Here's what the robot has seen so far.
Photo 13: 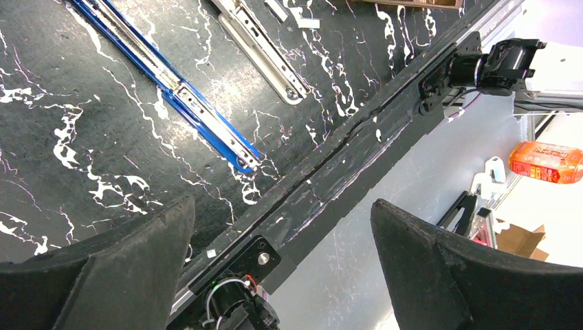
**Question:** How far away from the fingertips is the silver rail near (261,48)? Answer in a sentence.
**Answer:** The gap from the gripper tips to the silver rail near (261,48) is around 10.5 in.

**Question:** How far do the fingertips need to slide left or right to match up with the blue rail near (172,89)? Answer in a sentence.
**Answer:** The left/right gap between the gripper fingers and the blue rail near (172,89) measures 4.8 in to the left.

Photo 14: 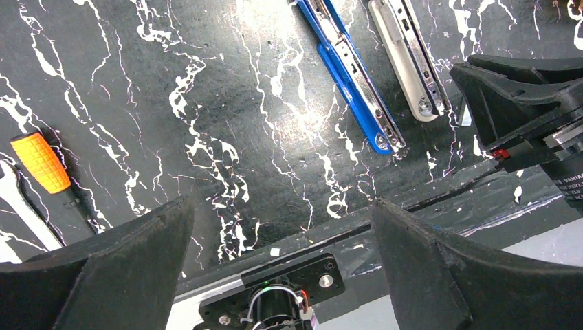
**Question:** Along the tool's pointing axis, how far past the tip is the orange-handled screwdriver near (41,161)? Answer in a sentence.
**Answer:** The approach depth from the fingertips to the orange-handled screwdriver near (41,161) is about 4.3 in.

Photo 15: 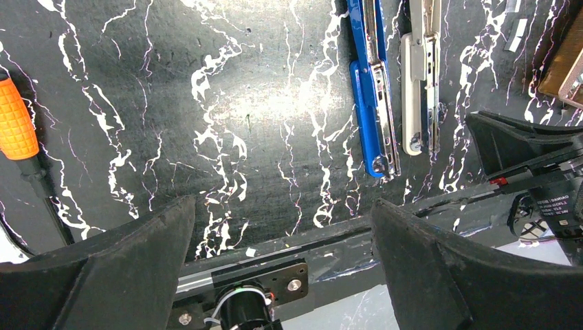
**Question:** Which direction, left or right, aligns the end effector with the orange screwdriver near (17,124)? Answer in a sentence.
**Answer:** Relative to the gripper, the orange screwdriver near (17,124) is on the left.

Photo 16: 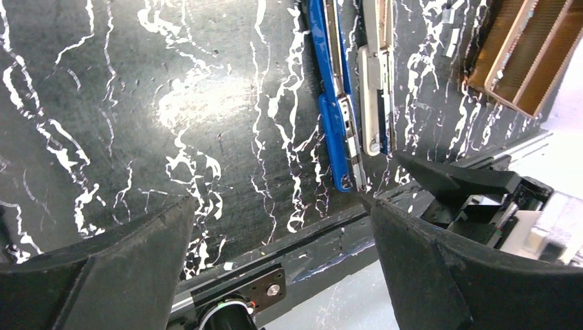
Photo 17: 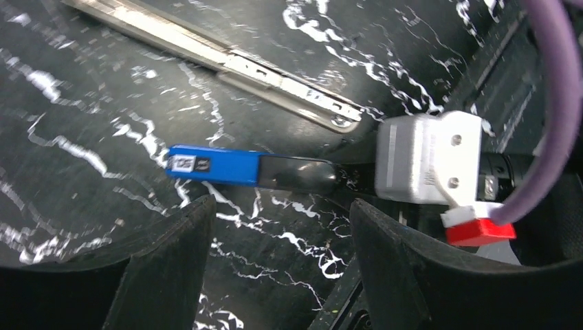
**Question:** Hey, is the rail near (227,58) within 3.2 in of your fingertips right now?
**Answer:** No

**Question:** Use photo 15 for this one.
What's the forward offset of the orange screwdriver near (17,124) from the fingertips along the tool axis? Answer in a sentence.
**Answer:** The approach depth from the fingertips to the orange screwdriver near (17,124) is about 3.4 in.

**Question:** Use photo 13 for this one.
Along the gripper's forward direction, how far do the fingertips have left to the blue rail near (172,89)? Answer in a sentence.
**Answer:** The approach depth from the fingertips to the blue rail near (172,89) is about 7.4 in.

